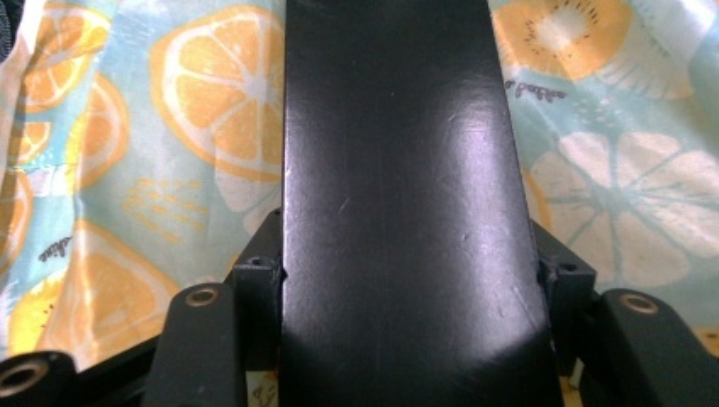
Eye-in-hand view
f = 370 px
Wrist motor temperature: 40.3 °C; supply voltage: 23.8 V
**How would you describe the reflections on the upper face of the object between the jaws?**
Soft, pale glare

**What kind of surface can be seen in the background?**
The background is a pale blue sheet of material printed with citrus slices and other fruit.

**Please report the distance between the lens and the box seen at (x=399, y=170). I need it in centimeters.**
Roughly 8.1 centimetres.

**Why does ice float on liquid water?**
Ice floats because it is less dense than liquid water.

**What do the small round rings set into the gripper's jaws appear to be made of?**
Brass-coloured metal

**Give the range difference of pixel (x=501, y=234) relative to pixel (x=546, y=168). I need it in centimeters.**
Roughly -5.6 centimetres.

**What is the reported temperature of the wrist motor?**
40.3 °C

